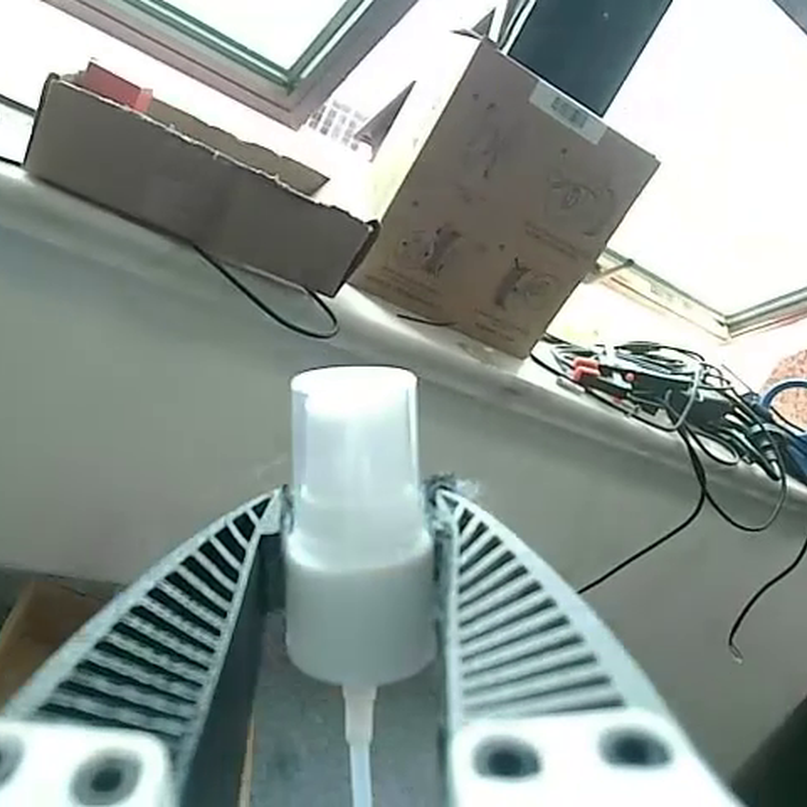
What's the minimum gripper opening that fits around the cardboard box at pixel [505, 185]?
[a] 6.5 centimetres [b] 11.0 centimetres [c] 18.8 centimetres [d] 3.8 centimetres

c

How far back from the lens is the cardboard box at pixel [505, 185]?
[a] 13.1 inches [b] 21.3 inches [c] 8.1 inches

b

